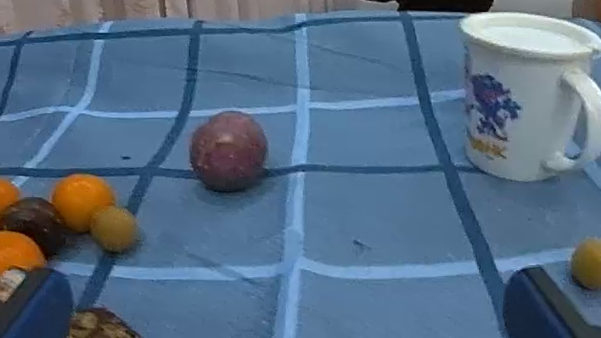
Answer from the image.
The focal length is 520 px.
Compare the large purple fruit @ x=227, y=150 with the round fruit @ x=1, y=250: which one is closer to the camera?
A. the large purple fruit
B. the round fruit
B

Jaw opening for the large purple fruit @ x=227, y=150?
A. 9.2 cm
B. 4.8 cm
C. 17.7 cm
B

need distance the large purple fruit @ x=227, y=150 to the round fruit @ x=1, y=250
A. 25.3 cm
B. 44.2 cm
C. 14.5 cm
C

